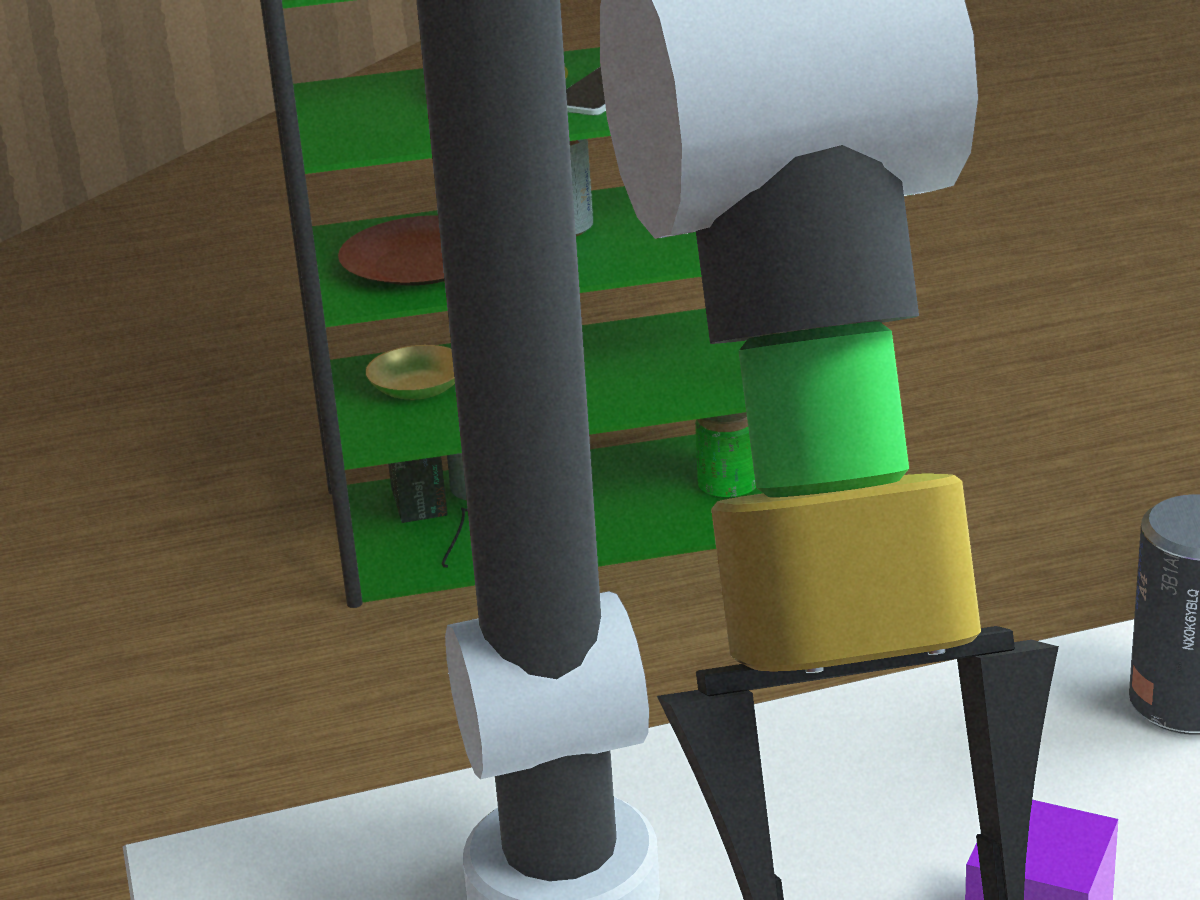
<question>how far away is the spot at [472, 285] from the camera in this shot
No need to be exact.</question>
<answer>About 931 mm from the camera.</answer>
<question>Compared with the spot at [210, 849], is the spot at [1009, 744] closer to the camera? Return a boolean.</question>
<answer>True</answer>
<question>camera to the spot at [738, 55] distance pls
No need to be exact.</question>
<answer>558 mm, roughly.</answer>
<question>Say the depth of the spot at [1154, 616]. No need to be exact.</question>
<answer>Its depth is about 1192 mm.</answer>
